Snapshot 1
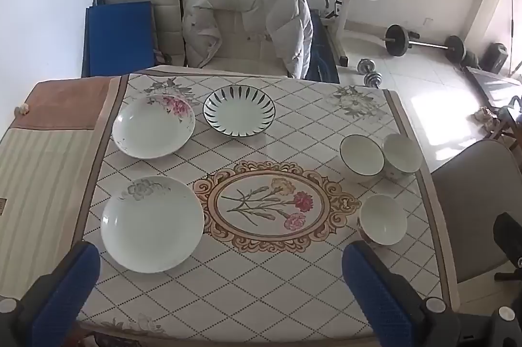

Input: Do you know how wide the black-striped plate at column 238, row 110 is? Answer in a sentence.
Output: My estimate is 18.8 cm.
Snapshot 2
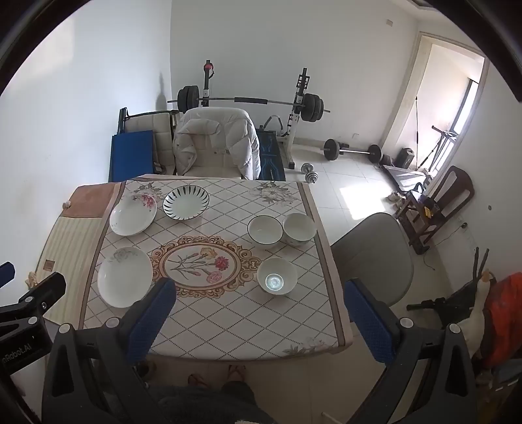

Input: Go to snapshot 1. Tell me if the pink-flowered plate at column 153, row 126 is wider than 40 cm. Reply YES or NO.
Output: NO
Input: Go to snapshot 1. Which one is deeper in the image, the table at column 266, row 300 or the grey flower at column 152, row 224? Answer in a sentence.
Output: The grey flower, it's more distant.
